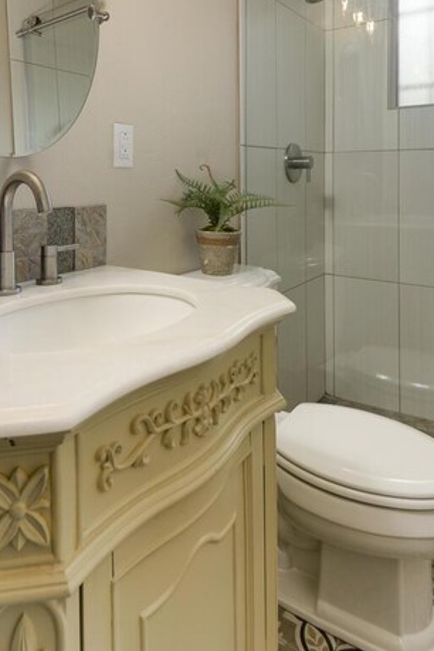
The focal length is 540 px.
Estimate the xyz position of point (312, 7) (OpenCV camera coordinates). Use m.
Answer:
(0.35, -1.14, 1.75)

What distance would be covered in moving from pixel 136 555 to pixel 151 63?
1097mm

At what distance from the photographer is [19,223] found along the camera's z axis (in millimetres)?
1024

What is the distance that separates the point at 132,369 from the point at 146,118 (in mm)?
930

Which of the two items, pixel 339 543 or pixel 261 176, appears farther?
pixel 261 176

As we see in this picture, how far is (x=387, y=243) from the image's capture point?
1.86 metres

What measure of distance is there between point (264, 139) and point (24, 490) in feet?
4.88

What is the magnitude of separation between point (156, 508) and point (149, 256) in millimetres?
808

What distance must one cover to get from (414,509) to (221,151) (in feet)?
3.41

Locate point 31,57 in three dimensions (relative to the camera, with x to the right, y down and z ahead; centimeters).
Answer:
(-37, -53, 98)

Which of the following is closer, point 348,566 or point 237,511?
point 237,511

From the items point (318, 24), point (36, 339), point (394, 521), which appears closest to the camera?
point (36, 339)

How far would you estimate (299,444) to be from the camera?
1.47m

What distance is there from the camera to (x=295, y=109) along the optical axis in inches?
72.5

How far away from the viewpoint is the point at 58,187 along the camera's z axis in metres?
1.11

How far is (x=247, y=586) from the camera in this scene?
1.01 m

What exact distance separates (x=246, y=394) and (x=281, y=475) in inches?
23.1

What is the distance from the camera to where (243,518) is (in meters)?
0.98

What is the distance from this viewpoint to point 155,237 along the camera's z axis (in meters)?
1.41

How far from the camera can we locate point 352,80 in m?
1.77

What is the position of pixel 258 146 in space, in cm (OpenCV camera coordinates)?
(14, -61, 176)

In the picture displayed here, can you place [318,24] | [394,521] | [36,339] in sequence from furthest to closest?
[318,24] → [394,521] → [36,339]

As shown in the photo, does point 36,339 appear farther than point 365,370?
No
